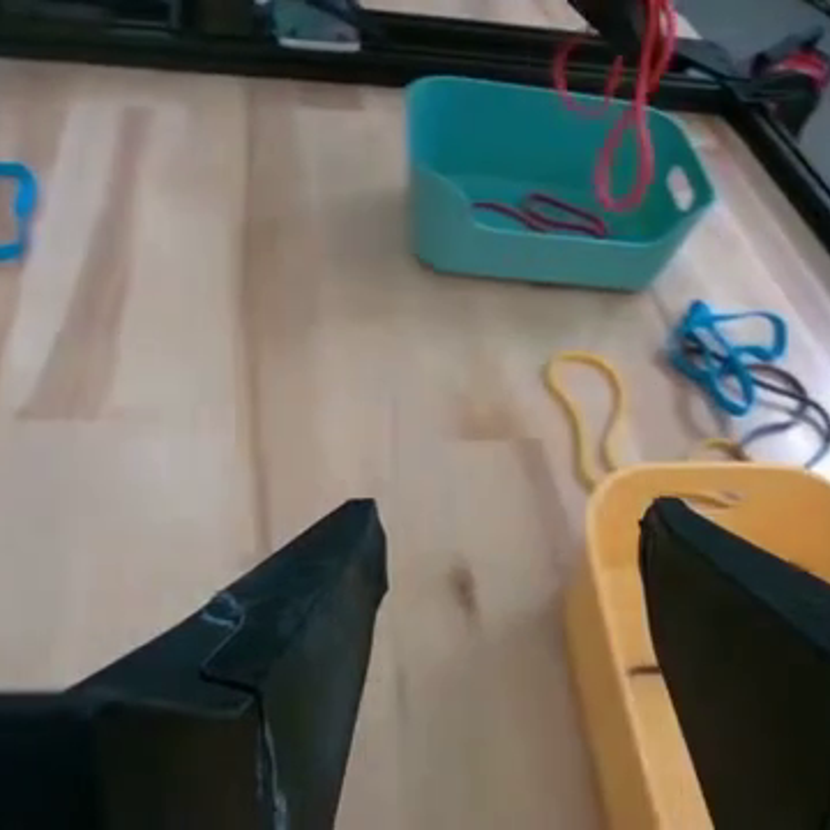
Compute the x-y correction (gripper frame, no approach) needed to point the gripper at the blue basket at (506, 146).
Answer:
Right by 0.019 metres, then up by 0.045 metres
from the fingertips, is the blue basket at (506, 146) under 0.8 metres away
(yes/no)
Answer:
Yes
